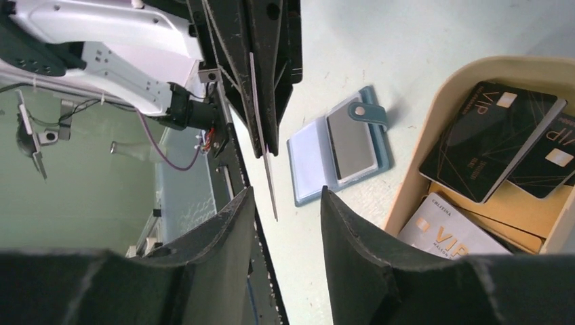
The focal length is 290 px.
Quick check: the black VIP card at (x=476, y=150) wider than 2.8 cm? Yes or no? yes
Longest side of the black VIP card at (x=476, y=150) — how long? 8.5 cm
From where the camera stands, is the beige tray or the card holder closer? the beige tray
